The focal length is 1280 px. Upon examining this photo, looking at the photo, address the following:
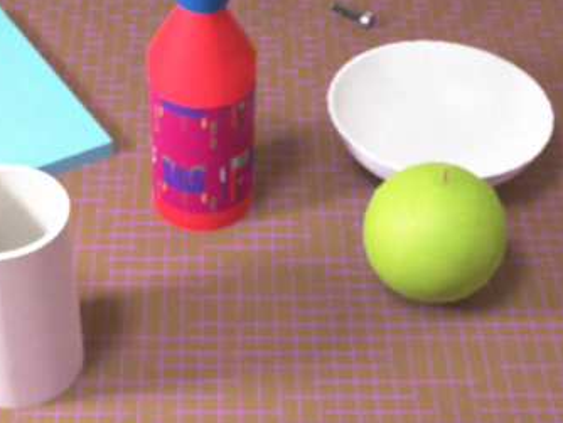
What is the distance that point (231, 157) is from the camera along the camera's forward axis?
76.5 cm

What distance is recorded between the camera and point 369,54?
34.43 inches

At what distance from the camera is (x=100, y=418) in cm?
68.5

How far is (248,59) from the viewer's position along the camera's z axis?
2.413ft

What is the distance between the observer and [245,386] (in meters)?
0.70

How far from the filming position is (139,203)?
2.675ft

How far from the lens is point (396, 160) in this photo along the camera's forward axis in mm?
851

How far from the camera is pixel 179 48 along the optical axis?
72.1cm
